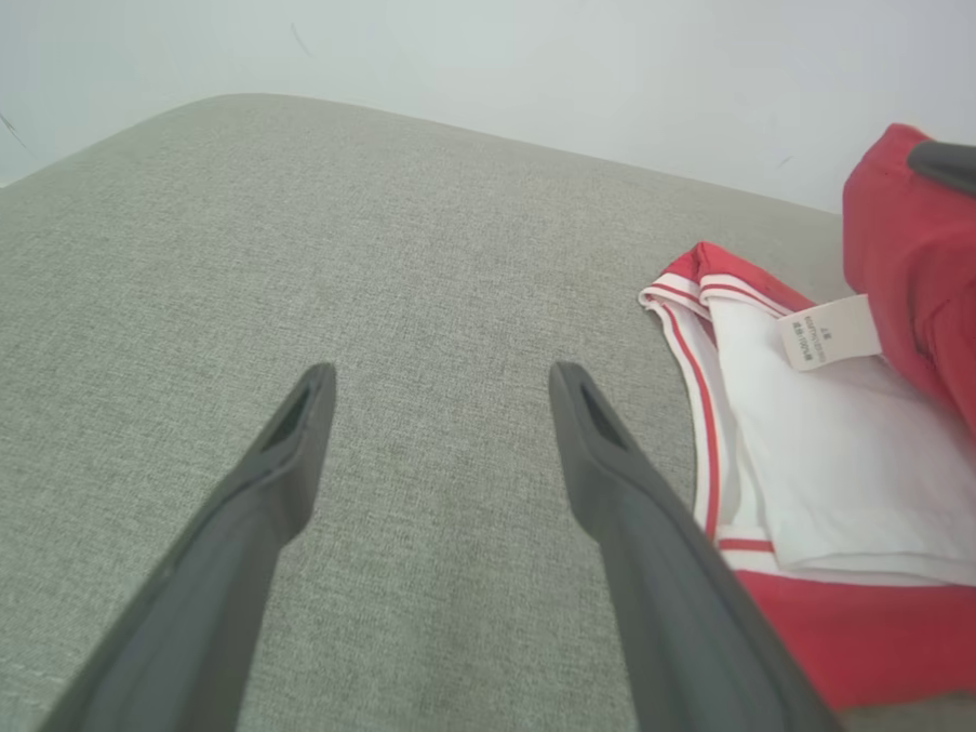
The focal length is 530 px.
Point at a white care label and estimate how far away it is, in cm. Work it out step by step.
Position in the image: (827, 333)
Opposite edges: (821, 305), (835, 360)
Size in pixels = √((835 − 821)² + (360 − 305)²) = 57 px
Physical size ≈ 2.2 cm
Depth = focal length × physical size ÷ size in pixels = 530 × 2.2 ÷ 57 = 20.5 cm
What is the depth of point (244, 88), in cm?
65.2
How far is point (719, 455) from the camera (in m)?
0.200
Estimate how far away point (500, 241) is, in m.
0.288
